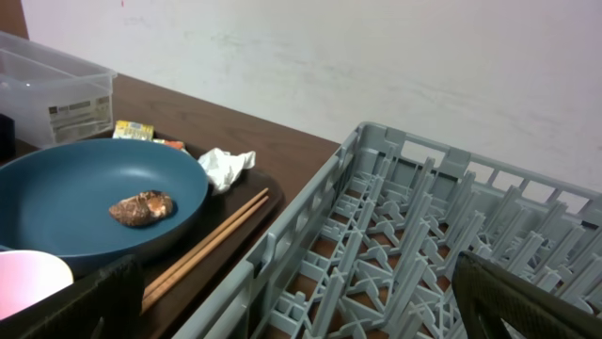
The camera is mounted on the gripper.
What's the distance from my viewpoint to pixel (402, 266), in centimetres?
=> ~30.3 centimetres
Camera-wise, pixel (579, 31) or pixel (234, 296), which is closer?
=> pixel (234, 296)
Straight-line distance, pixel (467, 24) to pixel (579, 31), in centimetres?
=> ~14.8 centimetres
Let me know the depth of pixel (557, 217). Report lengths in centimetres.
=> ~38.8 centimetres
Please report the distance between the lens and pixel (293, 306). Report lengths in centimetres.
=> ~26.6 centimetres
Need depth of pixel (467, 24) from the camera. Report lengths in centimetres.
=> ~48.0 centimetres
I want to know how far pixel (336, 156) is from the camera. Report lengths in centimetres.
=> ~34.8 centimetres
